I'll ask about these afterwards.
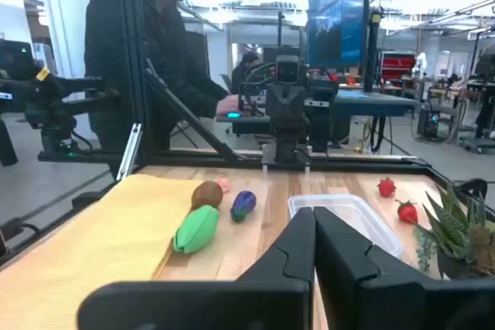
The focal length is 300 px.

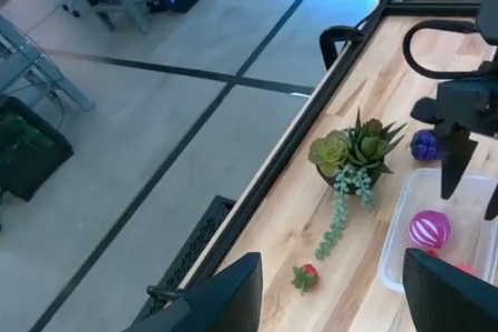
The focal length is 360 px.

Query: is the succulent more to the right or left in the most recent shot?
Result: right
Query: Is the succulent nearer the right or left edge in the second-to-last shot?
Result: right
